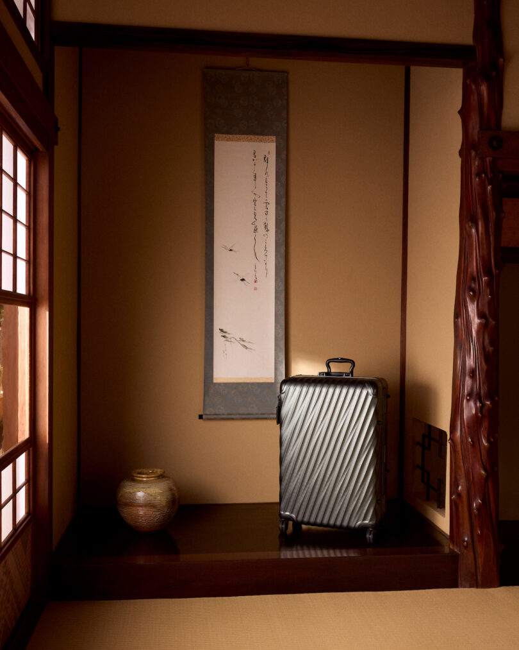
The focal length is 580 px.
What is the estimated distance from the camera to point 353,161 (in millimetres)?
3783

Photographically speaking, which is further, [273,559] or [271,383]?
[271,383]

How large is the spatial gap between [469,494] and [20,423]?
83.7 inches

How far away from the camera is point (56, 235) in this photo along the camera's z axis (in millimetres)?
2869

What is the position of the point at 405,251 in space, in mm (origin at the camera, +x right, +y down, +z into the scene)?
(953, -475, 3805)

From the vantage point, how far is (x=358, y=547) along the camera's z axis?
2.97 m

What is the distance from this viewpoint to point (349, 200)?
12.4ft

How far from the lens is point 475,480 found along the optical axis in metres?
2.88

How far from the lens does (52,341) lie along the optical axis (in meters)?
2.74

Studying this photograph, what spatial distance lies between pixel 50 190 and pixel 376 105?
2.22 metres

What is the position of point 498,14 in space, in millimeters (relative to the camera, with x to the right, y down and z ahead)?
(1178, -1527, 2879)

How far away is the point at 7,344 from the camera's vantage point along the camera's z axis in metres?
2.18

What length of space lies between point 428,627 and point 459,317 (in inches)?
56.8

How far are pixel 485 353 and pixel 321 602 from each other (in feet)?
4.65

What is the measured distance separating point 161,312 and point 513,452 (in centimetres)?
243

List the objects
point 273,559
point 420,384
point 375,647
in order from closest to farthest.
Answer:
point 375,647 < point 273,559 < point 420,384

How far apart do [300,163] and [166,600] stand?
2625 mm

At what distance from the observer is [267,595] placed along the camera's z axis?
2.77m

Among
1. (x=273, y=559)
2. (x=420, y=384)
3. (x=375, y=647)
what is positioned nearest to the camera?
(x=375, y=647)

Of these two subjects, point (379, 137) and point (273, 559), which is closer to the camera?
point (273, 559)

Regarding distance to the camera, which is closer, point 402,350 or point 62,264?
point 62,264

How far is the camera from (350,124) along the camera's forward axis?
3.78m

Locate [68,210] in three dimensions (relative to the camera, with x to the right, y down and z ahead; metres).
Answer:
(-1.05, -0.62, 3.20)
